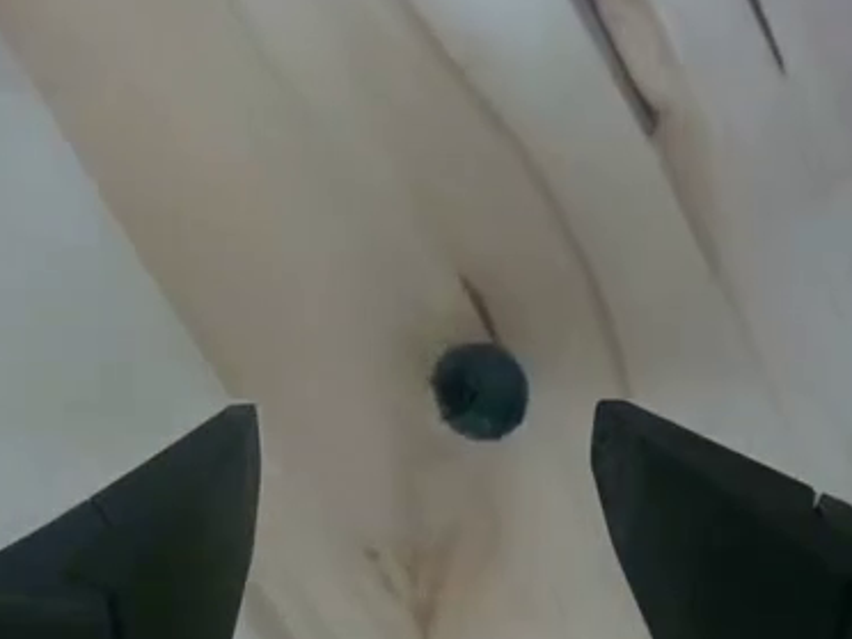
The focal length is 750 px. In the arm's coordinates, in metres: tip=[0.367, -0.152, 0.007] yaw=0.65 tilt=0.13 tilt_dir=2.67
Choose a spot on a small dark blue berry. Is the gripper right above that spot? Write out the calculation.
Small dark blue berry: at (482, 390)
Where the gripper would land: (426, 397)
Gap right in the picture ≈ 0.009 m
Gap up in the picture ≈ 0.003 m
Picture right, in the arm's axes = (cos(yaw), sin(yaw)) = (cos(0.65), sin(0.65)) = (0.796, 0.605)
Picture up, in the arm's axes = (-sin(yaw), cos(yaw)) = (-0.605, 0.796)
Move = gap right * picture right + gap up * picture up = 0.009 * (0.796, 0.605) + 0.003 * (-0.605, 0.796) = (0.005, 0.008) m
New position = tip + move = (0.367, -0.152) + (0.005, 0.008) = (0.372, -0.144) m
Distance to move = sqrt(0.005^2 + 0.008^2) = 0.009 m
Lined up (within 0.02 m)? 0.009 < 0.02, so yes
